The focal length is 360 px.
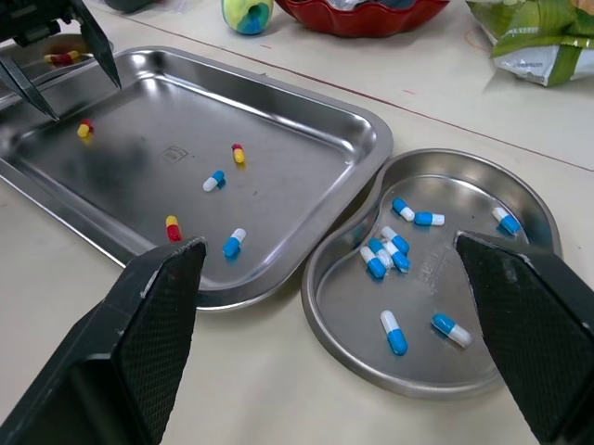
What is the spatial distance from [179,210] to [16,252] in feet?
0.33

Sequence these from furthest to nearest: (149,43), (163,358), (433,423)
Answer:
(149,43) > (433,423) > (163,358)

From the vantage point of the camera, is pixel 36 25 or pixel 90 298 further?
pixel 36 25

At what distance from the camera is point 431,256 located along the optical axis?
22.3cm

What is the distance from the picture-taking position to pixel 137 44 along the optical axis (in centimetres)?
44.2

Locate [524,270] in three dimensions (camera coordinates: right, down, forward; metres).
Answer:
(0.046, 0.009, 0.073)

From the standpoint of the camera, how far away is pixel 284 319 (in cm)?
19.2

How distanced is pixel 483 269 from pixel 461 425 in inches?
4.15

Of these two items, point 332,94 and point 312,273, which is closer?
point 312,273

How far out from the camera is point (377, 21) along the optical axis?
406mm

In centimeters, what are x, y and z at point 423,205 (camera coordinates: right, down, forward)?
(8.7, -1.3, 25.0)

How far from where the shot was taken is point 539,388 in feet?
0.23

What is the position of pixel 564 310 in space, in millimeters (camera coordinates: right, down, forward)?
(47, 15, 63)

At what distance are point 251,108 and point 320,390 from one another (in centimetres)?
25.7

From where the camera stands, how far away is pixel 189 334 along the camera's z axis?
0.09m

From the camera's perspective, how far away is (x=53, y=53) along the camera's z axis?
41.7 centimetres

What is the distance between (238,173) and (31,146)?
0.19 m

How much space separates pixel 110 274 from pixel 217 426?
0.11 m

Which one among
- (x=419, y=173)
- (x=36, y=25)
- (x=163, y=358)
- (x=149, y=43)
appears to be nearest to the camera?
(x=163, y=358)

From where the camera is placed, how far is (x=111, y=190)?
0.876 ft

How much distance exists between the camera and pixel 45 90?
33.1cm

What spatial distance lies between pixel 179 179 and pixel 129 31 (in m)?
0.32

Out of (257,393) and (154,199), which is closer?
(257,393)
